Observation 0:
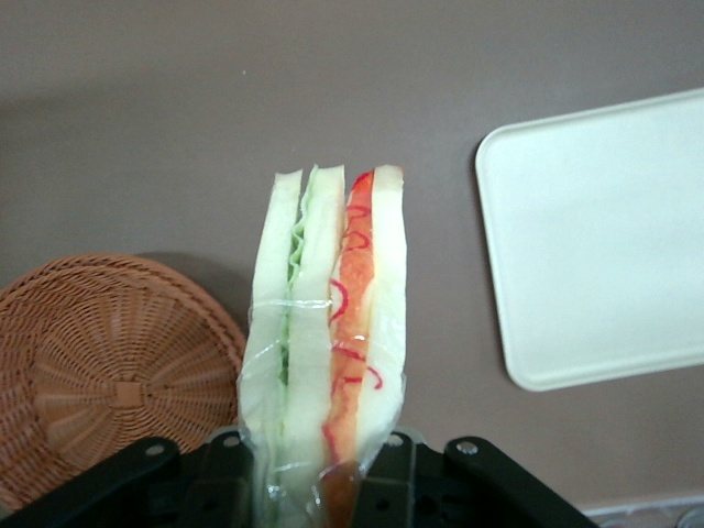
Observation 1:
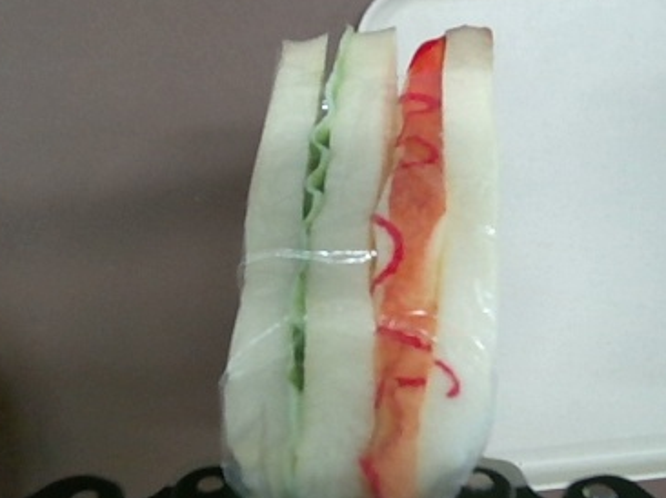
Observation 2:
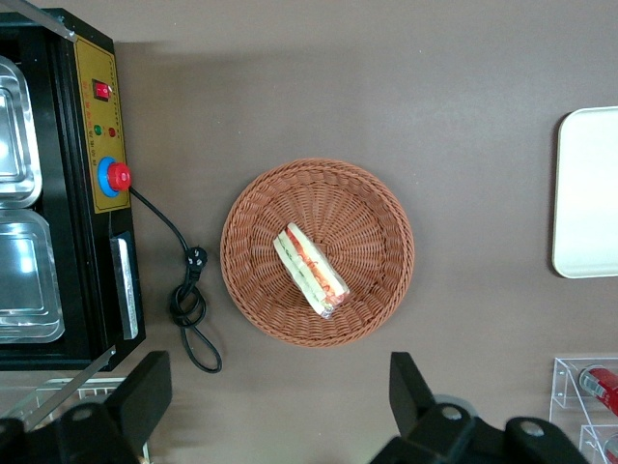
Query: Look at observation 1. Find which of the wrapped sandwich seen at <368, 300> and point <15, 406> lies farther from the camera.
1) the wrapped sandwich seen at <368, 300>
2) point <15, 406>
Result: 2
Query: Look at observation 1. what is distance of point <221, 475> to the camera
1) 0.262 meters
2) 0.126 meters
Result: 2
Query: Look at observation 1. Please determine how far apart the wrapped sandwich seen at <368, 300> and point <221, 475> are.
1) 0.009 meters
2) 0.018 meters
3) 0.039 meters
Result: 3
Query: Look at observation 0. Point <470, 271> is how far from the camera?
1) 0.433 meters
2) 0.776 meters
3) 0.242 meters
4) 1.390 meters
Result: 1
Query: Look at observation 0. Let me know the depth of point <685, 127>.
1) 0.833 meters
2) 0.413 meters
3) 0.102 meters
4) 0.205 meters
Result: 2
